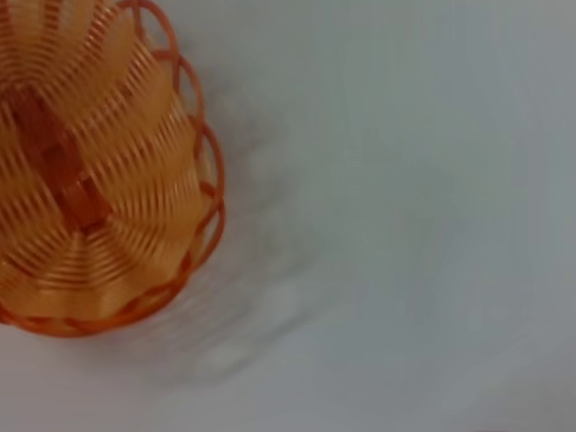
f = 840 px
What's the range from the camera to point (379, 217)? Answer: About 36.6 centimeters from the camera.
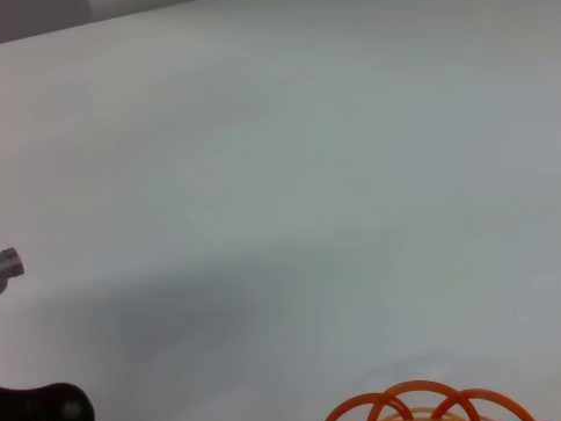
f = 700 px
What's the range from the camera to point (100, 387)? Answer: About 35.4 centimeters from the camera.
